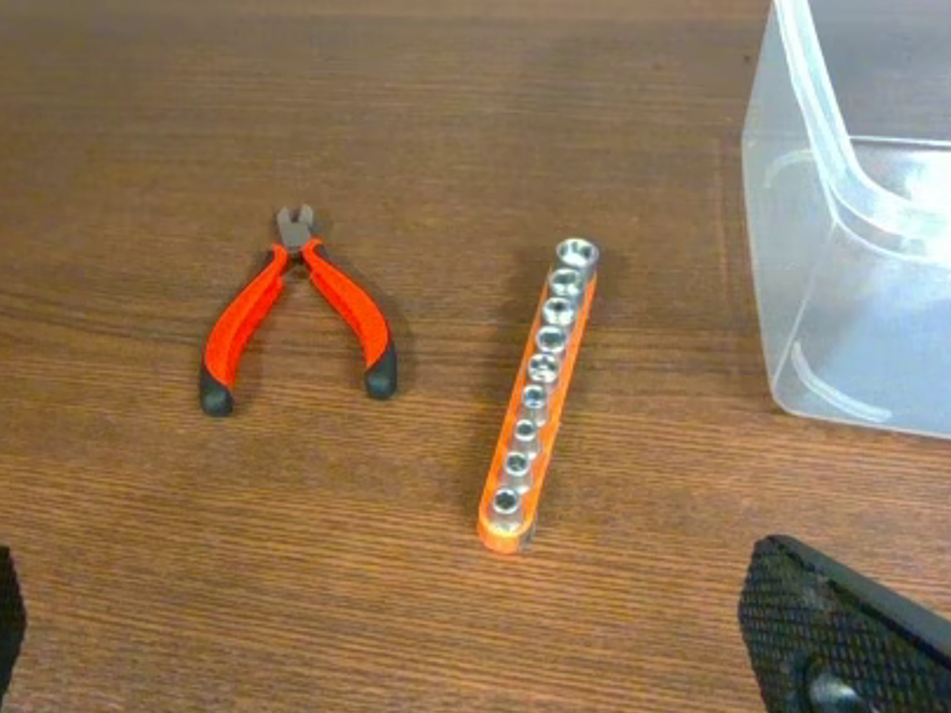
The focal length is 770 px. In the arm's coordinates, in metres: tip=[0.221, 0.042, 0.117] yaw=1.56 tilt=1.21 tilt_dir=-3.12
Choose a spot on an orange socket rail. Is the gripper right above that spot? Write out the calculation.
Orange socket rail: at (538, 385)
Spot straight below the gripper: below the image
Error right in the image ≈ 0.043 m
Error up in the image ≈ 0.116 m
Image right, in the arm's axes = (cos(yaw), sin(yaw)) = (cos(1.56), sin(1.56)) = (0.011, 1.000)
Image up, in the arm's axes = (-sin(yaw), cos(yaw)) = (-1.000, 0.011)
Move = error right · image right + error up · image up = 0.043 · (0.011, 1.000) + 0.116 · (-1.000, 0.011) = (-0.116, 0.044) m
New position = tip + move = (0.221, 0.042) + (-0.116, 0.044) = (0.105, 0.086) m
Distance to move = √((-0.116)² + 0.044²) = 0.124 m
Lined up (within 0.02 m)? 0.124 ≥ 0.02, so no
